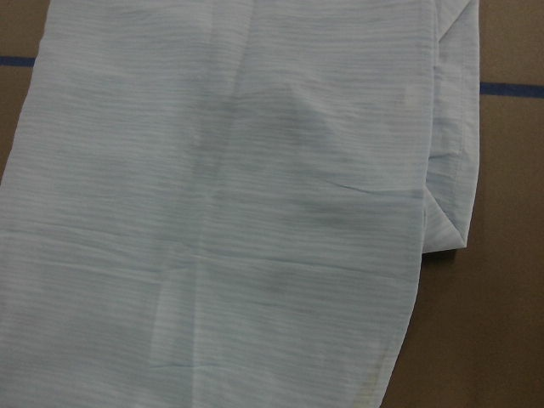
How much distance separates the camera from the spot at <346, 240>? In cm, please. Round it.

Roughly 28 cm

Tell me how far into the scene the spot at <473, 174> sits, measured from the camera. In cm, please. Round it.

Roughly 27 cm

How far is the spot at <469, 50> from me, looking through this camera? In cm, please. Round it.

Roughly 29 cm

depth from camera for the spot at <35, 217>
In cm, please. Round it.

Roughly 33 cm

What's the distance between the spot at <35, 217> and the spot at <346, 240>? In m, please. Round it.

Roughly 0.26 m

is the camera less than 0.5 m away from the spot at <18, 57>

Yep

